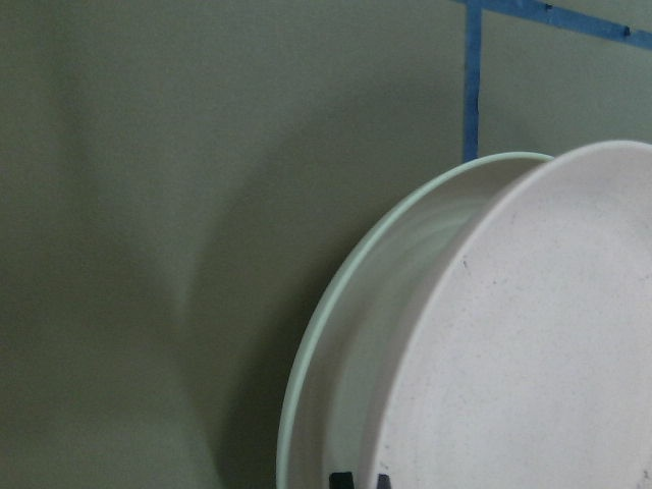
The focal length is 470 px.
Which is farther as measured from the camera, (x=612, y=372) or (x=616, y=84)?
(x=616, y=84)

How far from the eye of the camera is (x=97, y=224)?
0.146m

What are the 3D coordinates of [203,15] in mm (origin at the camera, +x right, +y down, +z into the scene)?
(-40, -76, 155)

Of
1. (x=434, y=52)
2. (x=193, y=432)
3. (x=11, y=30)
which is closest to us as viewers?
(x=11, y=30)

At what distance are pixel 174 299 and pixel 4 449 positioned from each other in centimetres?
6.5

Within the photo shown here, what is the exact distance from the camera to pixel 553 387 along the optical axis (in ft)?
0.633

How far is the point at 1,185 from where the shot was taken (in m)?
0.133

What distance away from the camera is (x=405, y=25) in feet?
0.638

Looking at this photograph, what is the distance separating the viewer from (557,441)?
197 millimetres

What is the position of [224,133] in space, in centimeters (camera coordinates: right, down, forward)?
(-3.5, -3.9, 16.2)

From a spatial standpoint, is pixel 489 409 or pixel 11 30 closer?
pixel 11 30

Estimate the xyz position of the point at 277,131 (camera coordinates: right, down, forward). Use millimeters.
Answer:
(-18, -42, 172)

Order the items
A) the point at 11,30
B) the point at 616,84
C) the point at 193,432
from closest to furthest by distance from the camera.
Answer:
the point at 11,30 → the point at 193,432 → the point at 616,84

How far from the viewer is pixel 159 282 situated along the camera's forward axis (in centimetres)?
15.7

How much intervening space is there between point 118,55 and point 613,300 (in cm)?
21.5

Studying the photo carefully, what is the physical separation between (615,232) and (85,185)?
0.663 feet

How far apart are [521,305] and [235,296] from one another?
10.7 cm

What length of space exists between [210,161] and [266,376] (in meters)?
0.082

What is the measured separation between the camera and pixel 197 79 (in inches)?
6.14

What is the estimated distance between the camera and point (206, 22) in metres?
0.155

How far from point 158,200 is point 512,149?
170mm

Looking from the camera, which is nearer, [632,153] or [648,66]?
[632,153]

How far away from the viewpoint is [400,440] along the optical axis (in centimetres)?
15.9
